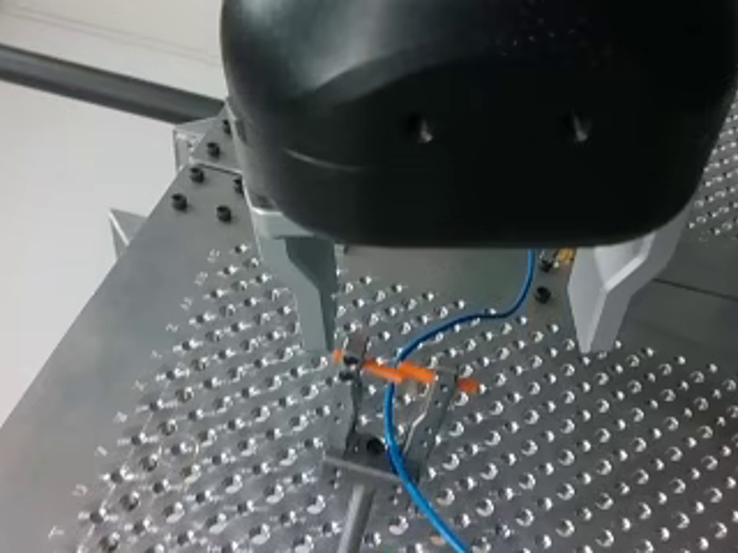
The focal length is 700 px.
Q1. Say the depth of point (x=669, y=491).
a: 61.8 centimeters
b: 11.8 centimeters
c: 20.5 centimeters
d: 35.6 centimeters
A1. d

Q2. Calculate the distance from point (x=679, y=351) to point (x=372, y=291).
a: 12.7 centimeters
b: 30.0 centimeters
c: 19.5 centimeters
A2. c

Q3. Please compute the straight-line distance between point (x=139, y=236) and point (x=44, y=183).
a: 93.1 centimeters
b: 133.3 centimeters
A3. b

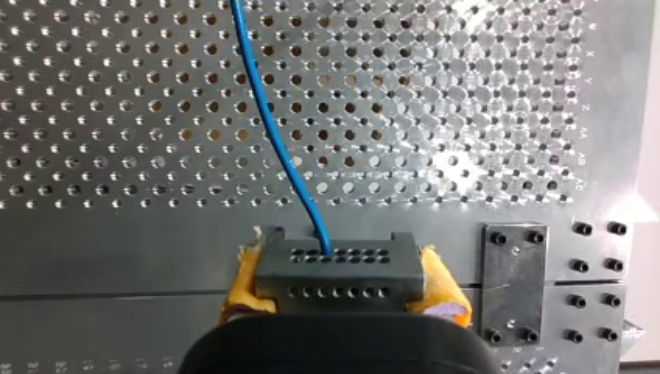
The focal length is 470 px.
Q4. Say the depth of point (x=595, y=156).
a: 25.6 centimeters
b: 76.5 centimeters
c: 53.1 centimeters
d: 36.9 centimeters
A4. d

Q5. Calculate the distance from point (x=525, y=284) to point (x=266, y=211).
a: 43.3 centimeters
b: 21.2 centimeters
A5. b

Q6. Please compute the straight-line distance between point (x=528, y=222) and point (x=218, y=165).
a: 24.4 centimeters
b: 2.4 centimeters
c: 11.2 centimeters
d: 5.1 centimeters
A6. a

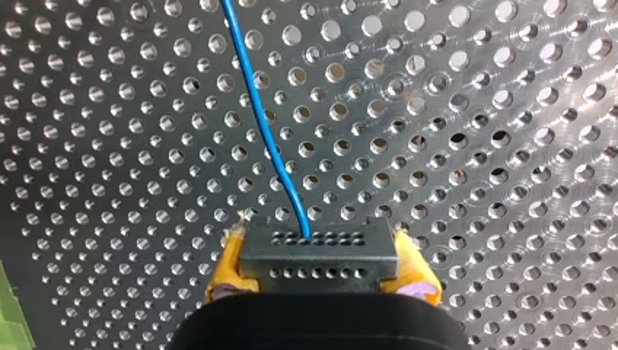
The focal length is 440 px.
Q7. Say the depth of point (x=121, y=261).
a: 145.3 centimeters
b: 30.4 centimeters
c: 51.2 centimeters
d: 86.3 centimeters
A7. b

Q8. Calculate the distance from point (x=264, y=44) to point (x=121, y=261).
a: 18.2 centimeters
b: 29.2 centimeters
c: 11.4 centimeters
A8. a

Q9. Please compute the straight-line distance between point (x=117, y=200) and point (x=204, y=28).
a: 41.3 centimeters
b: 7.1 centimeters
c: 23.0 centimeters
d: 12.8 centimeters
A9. d

